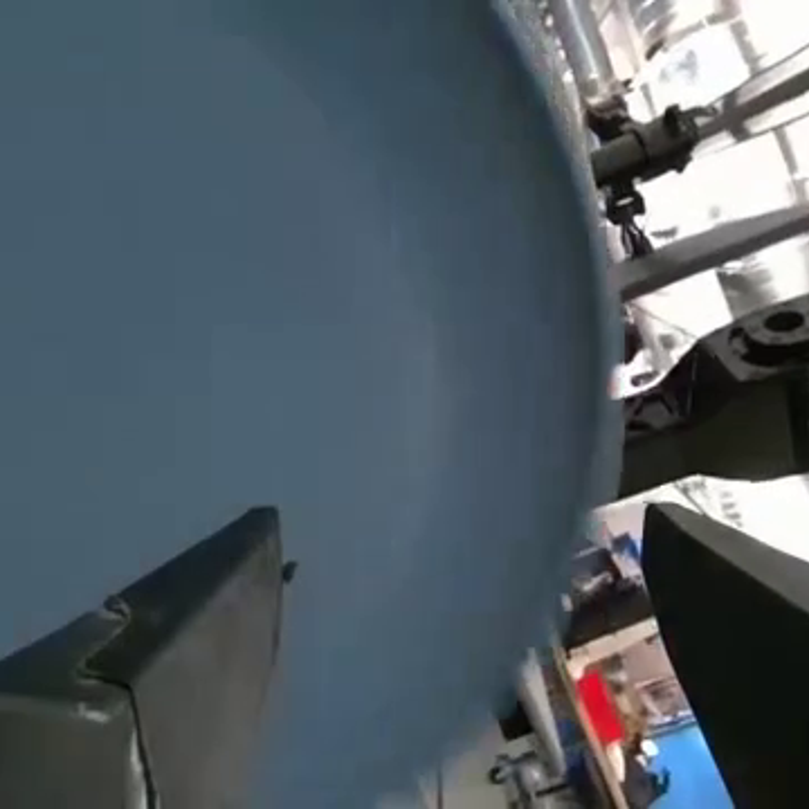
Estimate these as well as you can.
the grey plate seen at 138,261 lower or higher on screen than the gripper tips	higher
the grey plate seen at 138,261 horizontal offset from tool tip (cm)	left 6.7
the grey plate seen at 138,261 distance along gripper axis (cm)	6.3
